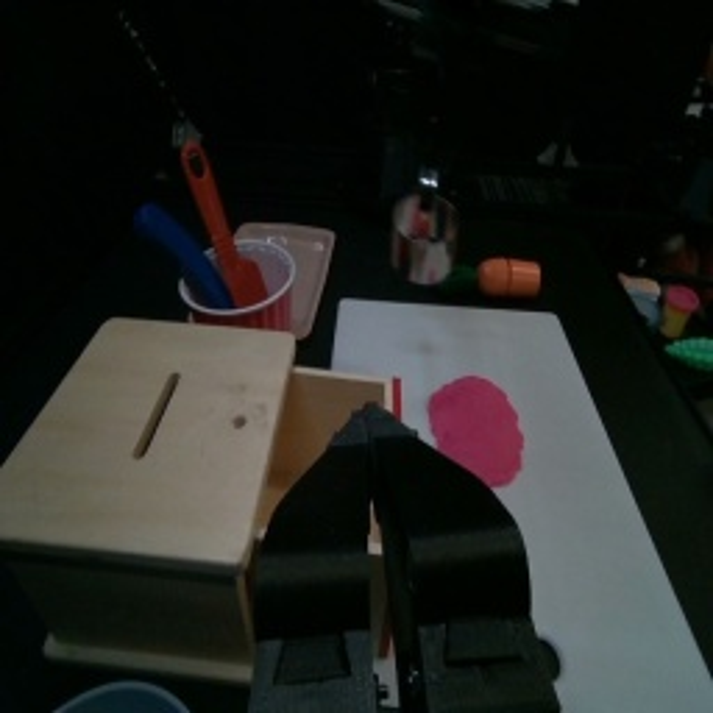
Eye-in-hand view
What's the distance to pixel <346, 352> from the camera position? Use mm. No need to be exact. Just the number.
468

How far is pixel <394, 363> away from the wooden box @ <162, 447>? Use mm. No need to be exact. Just the number.
266

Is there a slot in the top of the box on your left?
Yes, there is a long narrow slot in its top.

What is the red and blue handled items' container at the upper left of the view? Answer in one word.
Cup

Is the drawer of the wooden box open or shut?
The drawer is open.

Given pixel <394, 363> and the wooden box @ <162, 447>, return the one farther from the camera.
pixel <394, 363>

How far away does pixel <238, 594> sit from the point where this was shot? Use mm. No need to be exact. Just the number.
214

